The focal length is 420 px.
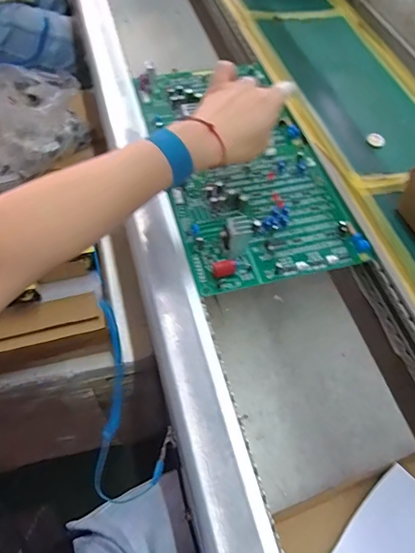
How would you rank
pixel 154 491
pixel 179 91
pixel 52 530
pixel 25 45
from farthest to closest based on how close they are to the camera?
1. pixel 25 45
2. pixel 179 91
3. pixel 154 491
4. pixel 52 530

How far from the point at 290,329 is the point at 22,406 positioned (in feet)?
1.44

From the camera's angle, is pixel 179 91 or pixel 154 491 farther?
pixel 179 91

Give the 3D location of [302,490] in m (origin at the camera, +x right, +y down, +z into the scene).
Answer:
(0.091, 0.205, 0.398)

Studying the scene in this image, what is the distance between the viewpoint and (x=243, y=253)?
0.43 metres

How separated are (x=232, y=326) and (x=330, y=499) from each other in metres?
0.20

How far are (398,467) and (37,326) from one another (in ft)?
1.55

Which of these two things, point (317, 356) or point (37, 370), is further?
point (37, 370)

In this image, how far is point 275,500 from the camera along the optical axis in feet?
1.29

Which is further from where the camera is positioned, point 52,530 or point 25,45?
point 25,45

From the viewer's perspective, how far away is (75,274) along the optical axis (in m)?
0.64

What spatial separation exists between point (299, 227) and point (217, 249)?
9.4 centimetres

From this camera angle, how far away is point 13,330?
22.54 inches

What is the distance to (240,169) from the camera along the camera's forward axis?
1.606 feet

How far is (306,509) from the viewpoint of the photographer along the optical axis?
0.39 metres

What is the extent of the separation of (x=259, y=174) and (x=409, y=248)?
7.20 inches

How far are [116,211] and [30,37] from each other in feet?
2.75

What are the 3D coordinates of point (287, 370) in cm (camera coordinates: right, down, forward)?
(9.1, 10.6, 46.8)

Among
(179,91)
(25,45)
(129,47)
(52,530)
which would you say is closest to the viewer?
(52,530)

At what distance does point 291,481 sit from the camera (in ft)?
1.32

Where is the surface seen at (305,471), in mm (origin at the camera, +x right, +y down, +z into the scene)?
(96, 192, 409)

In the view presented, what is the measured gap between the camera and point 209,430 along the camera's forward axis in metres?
0.32

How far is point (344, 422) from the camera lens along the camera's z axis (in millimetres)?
436
